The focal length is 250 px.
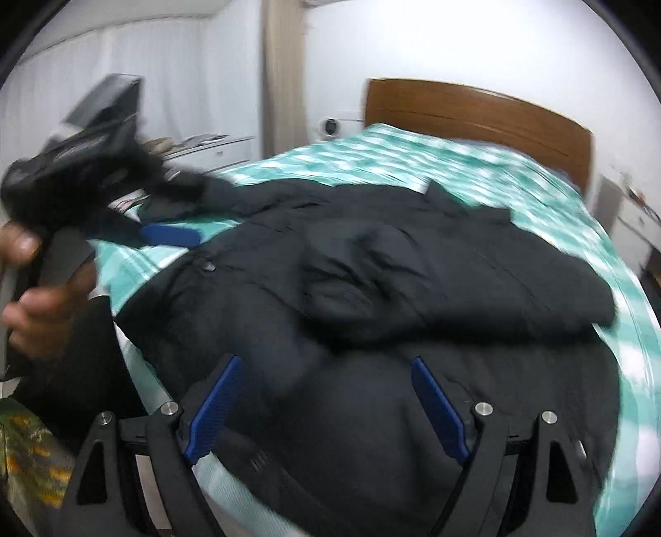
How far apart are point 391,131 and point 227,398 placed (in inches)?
69.01

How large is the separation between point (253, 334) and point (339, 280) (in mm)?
84

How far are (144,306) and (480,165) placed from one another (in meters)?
1.523

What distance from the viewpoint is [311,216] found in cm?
36.7

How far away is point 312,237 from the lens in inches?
10.19

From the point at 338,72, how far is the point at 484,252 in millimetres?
2327

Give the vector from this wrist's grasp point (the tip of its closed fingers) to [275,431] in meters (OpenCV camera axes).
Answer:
(-0.031, 0.051, 0.003)

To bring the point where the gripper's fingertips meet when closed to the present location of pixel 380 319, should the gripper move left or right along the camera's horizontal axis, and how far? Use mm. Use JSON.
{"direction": "right", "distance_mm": 39}

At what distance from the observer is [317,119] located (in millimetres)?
2083

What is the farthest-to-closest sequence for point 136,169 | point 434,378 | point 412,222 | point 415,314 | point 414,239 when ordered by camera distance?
1. point 412,222
2. point 414,239
3. point 415,314
4. point 136,169
5. point 434,378

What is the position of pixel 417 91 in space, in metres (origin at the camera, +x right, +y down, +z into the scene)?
(0.678, -1.424, 1.373)

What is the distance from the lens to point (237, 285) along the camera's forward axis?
8.32 inches

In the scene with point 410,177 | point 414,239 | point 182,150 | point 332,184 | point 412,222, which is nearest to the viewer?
point 414,239

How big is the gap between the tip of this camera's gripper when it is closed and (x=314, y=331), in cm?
5.2

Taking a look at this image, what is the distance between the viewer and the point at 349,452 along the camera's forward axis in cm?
11.4

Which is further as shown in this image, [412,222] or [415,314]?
[412,222]

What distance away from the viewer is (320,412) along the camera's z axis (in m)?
0.132

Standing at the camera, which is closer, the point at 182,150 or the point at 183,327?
the point at 183,327

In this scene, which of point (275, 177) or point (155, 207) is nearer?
point (155, 207)

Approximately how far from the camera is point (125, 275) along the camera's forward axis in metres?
0.291

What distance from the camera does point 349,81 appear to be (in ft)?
5.546

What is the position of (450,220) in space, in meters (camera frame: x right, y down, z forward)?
(0.222, -0.114, 0.399)

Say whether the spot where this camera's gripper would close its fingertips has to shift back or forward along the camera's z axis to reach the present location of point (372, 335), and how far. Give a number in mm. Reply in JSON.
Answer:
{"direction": "forward", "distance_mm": 43}

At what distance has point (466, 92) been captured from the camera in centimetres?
116.9

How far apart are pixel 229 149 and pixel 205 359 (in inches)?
86.92

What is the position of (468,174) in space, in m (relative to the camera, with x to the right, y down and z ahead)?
(0.703, -0.543, 1.012)

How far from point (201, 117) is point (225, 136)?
53.9 cm
